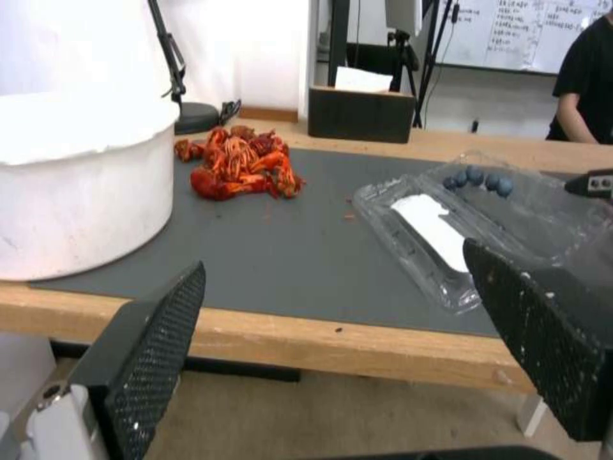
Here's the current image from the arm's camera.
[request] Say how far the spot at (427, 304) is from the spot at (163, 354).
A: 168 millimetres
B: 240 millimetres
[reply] B: 240 millimetres
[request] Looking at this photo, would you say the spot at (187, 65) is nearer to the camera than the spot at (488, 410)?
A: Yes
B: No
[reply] A: Yes
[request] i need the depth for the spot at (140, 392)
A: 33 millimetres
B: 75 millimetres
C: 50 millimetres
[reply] B: 75 millimetres
